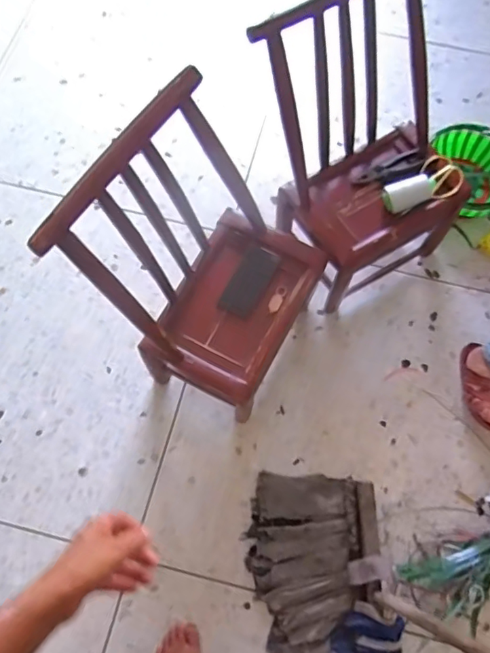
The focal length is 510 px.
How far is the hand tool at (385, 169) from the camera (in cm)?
122.2
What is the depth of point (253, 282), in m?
1.110
